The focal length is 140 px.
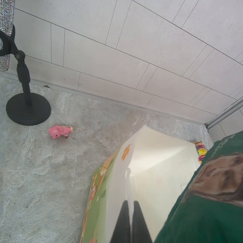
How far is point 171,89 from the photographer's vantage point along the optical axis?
59.7 cm

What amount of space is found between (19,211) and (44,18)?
0.46 m

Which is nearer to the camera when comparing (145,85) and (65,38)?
(65,38)

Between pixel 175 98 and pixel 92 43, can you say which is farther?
pixel 175 98

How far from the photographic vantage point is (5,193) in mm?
313

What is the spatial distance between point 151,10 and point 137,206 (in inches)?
18.08

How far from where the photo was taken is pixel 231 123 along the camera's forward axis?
2.232 ft

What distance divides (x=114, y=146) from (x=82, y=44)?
1.068 feet

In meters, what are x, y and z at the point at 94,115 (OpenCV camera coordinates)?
(-0.098, -0.018, 0.513)

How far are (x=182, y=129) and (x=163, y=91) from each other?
21.2 cm

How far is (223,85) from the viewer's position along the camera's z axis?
1.930ft

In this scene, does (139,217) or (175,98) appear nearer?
(139,217)

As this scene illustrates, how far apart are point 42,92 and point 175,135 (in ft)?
1.85

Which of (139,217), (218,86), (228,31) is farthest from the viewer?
(218,86)

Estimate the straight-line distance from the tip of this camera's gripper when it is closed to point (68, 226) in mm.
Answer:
314

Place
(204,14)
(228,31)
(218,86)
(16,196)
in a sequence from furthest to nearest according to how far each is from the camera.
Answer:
(218,86) > (228,31) > (204,14) > (16,196)

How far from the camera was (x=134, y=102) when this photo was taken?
64.1cm

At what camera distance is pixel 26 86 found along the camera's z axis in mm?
370

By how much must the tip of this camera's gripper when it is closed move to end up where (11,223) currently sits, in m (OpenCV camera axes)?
(-0.235, 0.146, 0.198)

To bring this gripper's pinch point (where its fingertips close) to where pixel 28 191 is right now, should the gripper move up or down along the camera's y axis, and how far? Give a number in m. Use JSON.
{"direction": "down", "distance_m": 0.102}

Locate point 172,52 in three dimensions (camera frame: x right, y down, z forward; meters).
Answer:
(0.179, -0.224, 0.472)

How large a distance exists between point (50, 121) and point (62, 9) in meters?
0.29

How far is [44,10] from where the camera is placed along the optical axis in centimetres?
38.3

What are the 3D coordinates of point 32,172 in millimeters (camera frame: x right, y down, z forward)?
(-222, 122, 352)

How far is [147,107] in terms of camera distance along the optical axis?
2.205ft

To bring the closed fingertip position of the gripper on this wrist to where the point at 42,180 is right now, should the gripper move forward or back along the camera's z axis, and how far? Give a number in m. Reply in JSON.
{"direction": "forward", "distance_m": 0.258}

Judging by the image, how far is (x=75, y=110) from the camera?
498 millimetres
